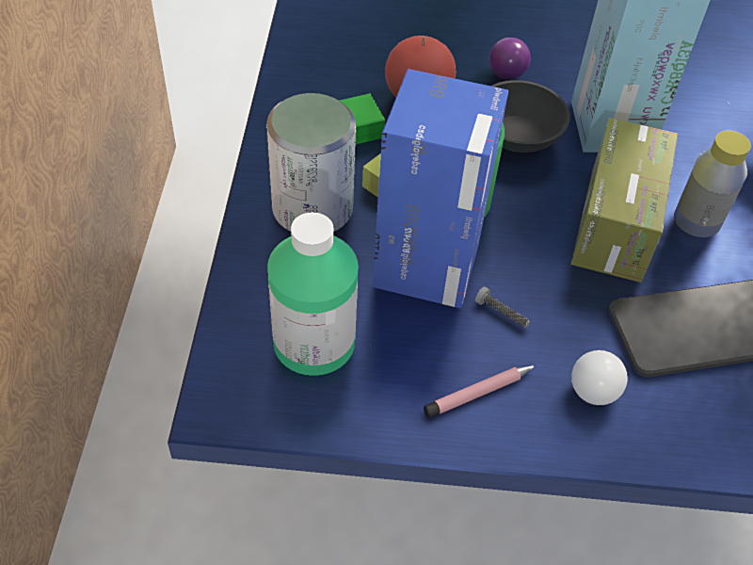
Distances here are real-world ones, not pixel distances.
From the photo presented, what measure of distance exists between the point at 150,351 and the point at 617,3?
37.00 inches

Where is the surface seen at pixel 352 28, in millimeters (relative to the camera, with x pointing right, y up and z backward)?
(-26, 279, -1045)

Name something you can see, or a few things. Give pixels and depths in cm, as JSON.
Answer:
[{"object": "box", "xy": [626, 200], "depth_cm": 80.7}, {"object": "bowl", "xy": [532, 116], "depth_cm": 96.0}]

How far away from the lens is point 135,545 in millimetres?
1296

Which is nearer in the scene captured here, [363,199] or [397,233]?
[397,233]

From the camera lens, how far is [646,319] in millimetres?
805

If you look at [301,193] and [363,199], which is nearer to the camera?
[301,193]

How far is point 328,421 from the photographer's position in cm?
74.1

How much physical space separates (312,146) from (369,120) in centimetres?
16.0

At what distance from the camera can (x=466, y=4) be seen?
42.59 inches

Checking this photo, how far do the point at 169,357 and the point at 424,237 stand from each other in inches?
32.63

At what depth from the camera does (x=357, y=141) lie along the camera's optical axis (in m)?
0.929

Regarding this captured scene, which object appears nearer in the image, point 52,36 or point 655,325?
point 655,325

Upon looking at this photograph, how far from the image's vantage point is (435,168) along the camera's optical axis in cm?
69.5

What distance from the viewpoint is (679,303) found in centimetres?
81.7

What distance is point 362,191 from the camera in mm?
894

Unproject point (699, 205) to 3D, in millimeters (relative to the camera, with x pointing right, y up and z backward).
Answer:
(289, 69, -850)

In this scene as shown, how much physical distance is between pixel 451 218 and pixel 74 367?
767mm
